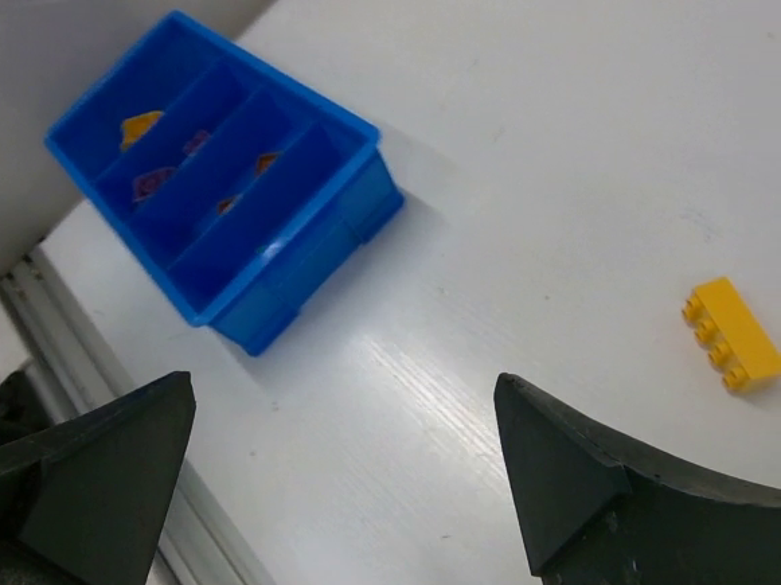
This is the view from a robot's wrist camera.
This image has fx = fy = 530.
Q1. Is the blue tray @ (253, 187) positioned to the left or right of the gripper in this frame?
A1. Easy: left.

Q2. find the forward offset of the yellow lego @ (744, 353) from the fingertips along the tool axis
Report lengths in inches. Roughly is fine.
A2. Around 4 inches to go.

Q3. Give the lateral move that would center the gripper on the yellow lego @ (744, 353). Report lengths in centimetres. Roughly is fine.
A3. Roughly 22 centimetres to the right for the yellow lego @ (744, 353).

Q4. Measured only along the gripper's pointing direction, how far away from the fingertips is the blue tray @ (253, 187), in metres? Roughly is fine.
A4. 0.29 metres along the approach axis.

